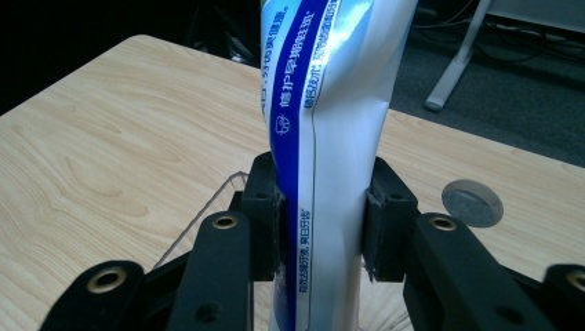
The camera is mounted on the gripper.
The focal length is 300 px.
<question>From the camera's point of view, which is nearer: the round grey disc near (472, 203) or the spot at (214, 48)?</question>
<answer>round grey disc near (472, 203)</answer>
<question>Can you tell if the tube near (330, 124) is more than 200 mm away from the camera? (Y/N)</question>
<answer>N.</answer>
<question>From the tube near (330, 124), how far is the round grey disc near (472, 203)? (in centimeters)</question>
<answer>25.4</answer>
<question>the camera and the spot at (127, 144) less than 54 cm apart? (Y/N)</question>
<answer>Y.</answer>
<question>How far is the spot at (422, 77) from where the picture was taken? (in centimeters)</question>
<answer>138.0</answer>
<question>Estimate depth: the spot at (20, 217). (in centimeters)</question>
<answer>29.2</answer>
